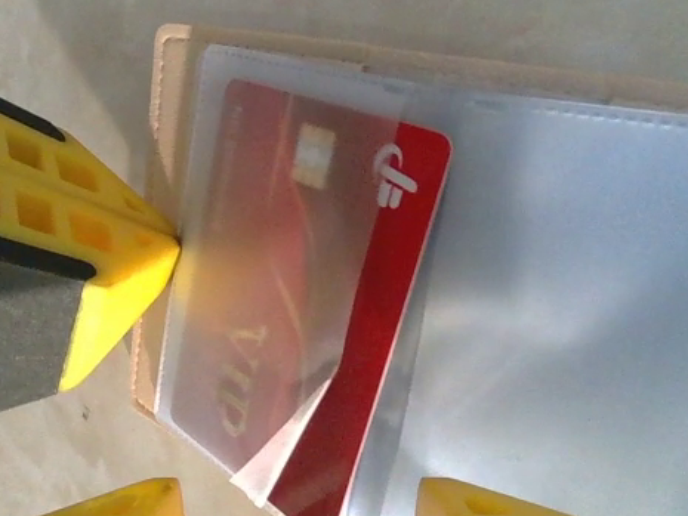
Please tell me the depth of pixel (431, 164) as seen from the camera. [cm] Leave out the unit. 10.1
Pixel (79, 130) and pixel (682, 71): distance, in cm? Leave out the unit. 15.4
Of pixel (126, 104) and pixel (619, 21), which is a longer way from the camera? pixel (126, 104)
Estimate the distance between the camera and pixel (682, 71). [cm] Leave out the unit. 9.0
Determine the distance from pixel (431, 164) to pixel (126, 104). [cm] Leave out the unit. 9.9
the depth at pixel (64, 454), in cm? Leave out the unit. 19.7
